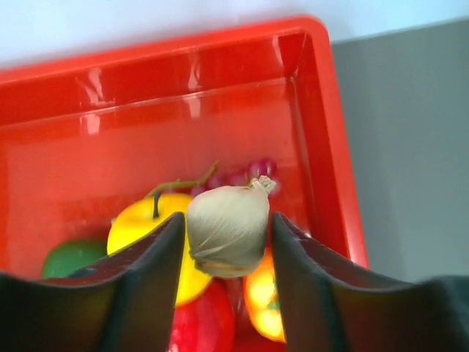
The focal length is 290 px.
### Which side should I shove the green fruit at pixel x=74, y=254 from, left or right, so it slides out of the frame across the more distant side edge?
Left

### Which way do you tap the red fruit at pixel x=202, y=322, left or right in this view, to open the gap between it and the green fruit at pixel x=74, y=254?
Right

